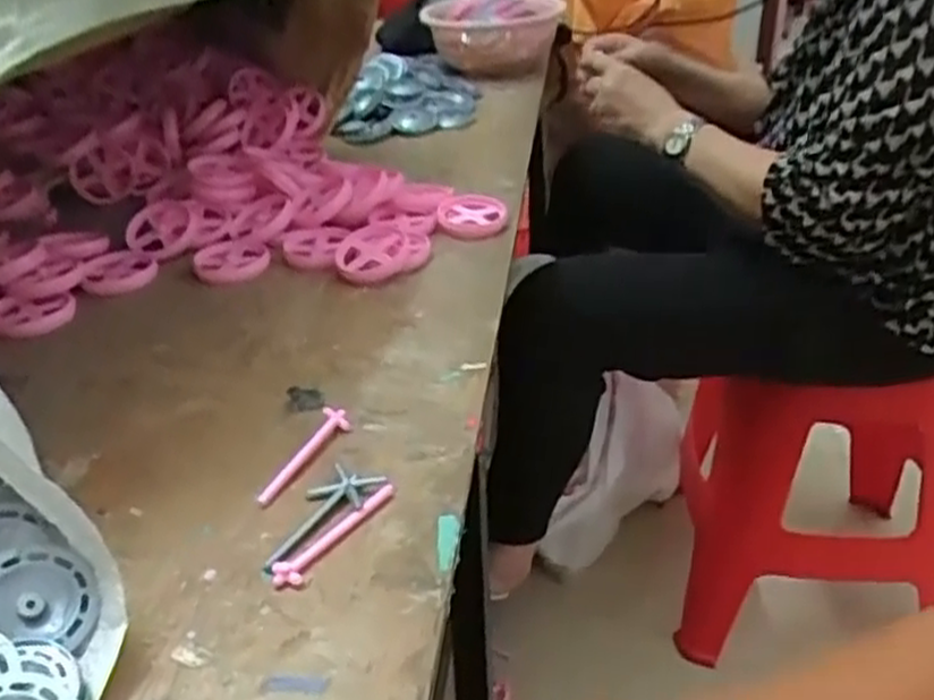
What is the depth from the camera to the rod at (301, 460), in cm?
50.7
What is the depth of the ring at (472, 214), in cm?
80.1
